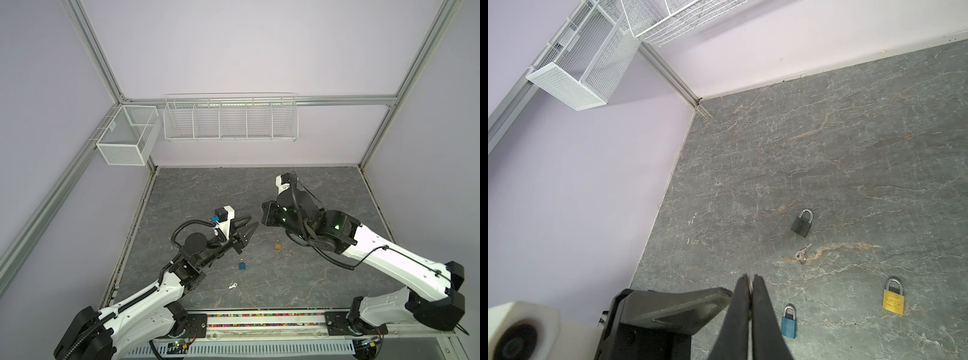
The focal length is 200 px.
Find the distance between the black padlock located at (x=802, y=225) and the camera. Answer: Approx. 38.9 cm
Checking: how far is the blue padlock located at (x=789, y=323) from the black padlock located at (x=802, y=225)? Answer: Approx. 15.8 cm
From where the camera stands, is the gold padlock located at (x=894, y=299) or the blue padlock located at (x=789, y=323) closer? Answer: The gold padlock
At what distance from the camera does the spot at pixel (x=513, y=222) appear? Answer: Approx. 48.0 cm
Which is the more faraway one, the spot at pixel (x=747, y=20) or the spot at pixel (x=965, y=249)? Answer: The spot at pixel (x=747, y=20)
